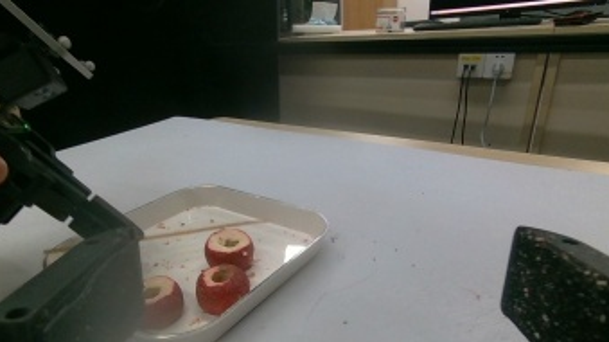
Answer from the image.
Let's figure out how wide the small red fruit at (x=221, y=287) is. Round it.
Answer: 1 inch.
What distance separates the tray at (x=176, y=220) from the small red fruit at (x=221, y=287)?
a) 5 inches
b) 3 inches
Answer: a
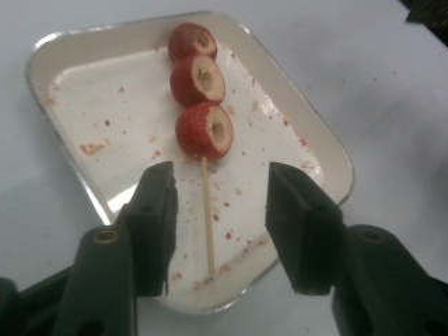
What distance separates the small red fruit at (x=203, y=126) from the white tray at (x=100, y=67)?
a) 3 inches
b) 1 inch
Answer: a
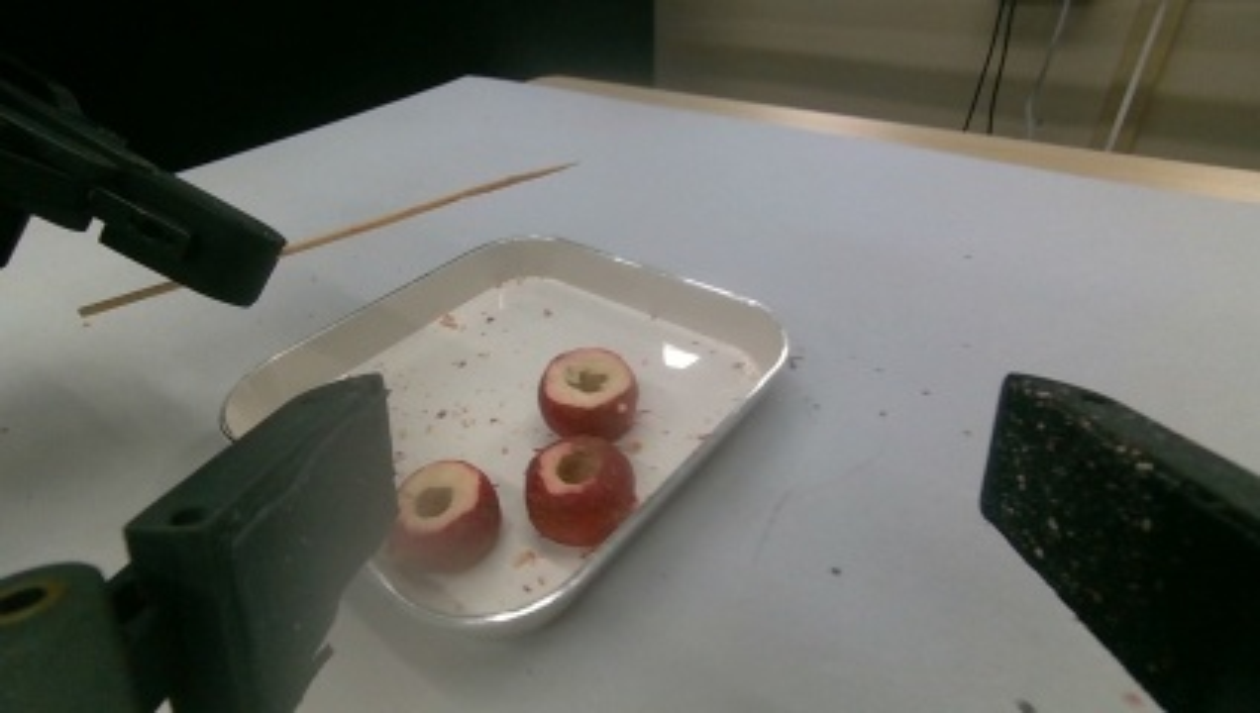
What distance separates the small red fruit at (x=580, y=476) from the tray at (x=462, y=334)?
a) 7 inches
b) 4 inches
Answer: b
